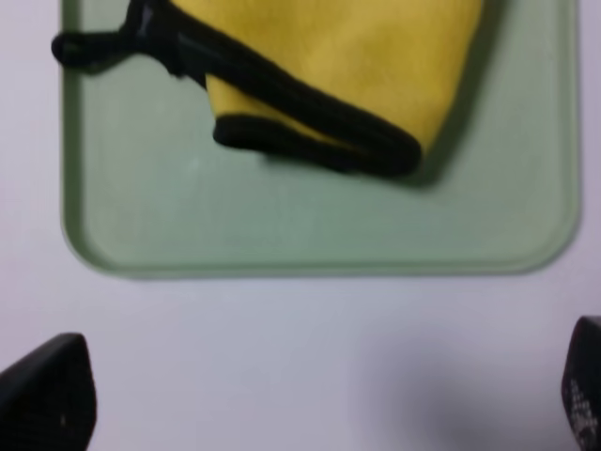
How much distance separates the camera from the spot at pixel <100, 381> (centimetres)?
About 32.5 cm.

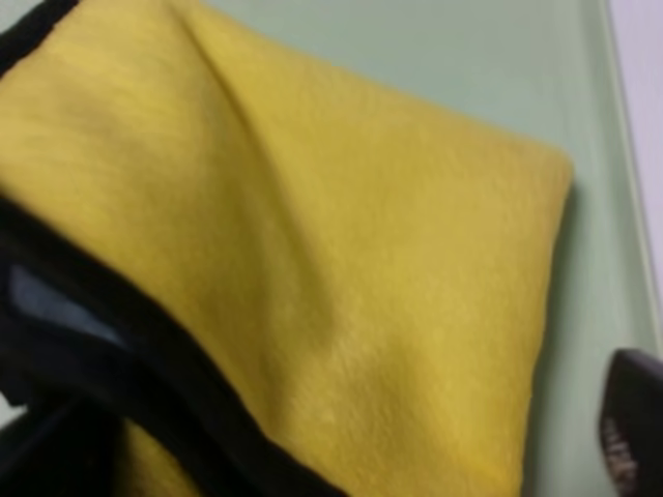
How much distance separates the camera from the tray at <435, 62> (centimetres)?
About 22.2 cm.

